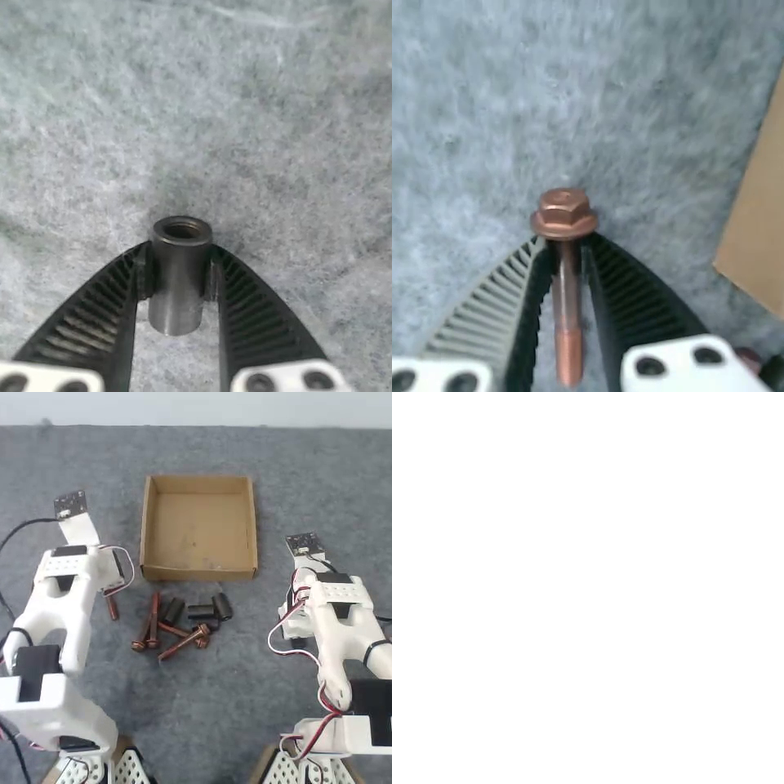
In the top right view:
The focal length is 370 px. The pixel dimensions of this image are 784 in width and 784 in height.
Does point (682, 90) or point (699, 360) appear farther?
point (682, 90)

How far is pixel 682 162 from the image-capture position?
0.401 feet

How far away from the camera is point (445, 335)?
0.083 metres

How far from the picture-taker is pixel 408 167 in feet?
0.377

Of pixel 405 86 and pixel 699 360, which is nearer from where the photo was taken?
pixel 699 360

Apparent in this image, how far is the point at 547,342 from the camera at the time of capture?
0.130 m

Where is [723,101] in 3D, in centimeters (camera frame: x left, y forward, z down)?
(-4.4, 12.0, -3.1)

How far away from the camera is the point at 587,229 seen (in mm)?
109

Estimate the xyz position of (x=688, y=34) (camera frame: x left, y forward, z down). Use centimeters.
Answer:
(-3.1, 11.5, -5.0)

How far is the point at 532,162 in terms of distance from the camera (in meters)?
0.115

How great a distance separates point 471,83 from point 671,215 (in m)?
0.075

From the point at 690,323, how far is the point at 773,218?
41mm

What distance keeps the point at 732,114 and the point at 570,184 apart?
0.190 feet

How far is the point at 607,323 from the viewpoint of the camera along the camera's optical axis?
89 millimetres

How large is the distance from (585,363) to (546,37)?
4.31 inches

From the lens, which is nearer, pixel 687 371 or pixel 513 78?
pixel 687 371

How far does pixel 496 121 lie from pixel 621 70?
0.041 meters

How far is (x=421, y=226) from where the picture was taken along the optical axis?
0.119 m

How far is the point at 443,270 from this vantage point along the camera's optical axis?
122mm

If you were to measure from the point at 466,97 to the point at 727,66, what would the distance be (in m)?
0.082

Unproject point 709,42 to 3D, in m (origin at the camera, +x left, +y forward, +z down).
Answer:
(-0.038, 0.116, -0.048)
